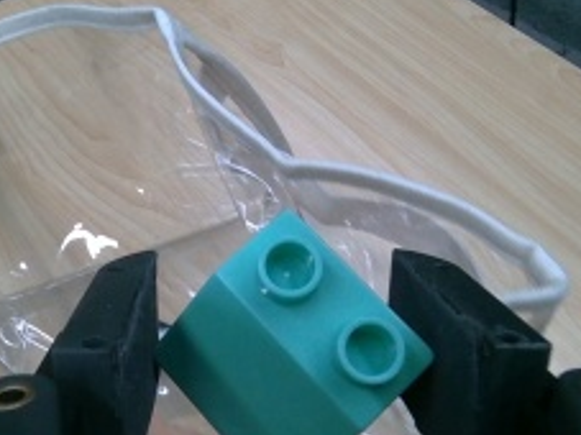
Q: Please verify whether the lens is less than 3.7 cm from the teal two-stud brick near (293, 344).
[A] No [B] Yes
A: A
Q: Please verify whether the lens is less than 46 cm from the surface at (157, 428).
[A] No [B] Yes
A: B
Q: Please verify whether the lens is less than 4 cm from the surface at (531, 372).
[A] Yes [B] No
A: B
Q: Please verify whether the lens is less than 79 cm from the surface at (16, 121).
[A] No [B] Yes
A: B
Q: Please verify whether the lens is less than 90 cm from the surface at (31, 193).
[A] Yes [B] No
A: A
Q: Please verify whether the lens is less than 20 cm from the surface at (85, 200).
[A] Yes [B] No
A: B
